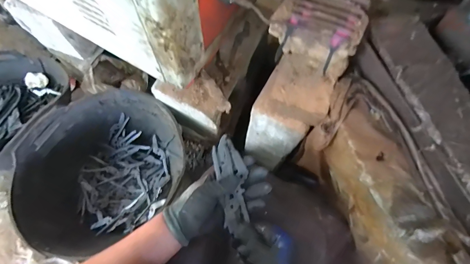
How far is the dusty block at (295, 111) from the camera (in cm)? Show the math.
Opposite edges: (319, 61), (259, 163)
True size ≈ 27.8 cm
Apparent size = sqrt((319 - 259)^2 + (163 - 61)^2) = 118 px
Focal length ≈ 270 px
Distance = focal length * true size / apparent size = 270 * 27.8 / 118 = 63.6 cm
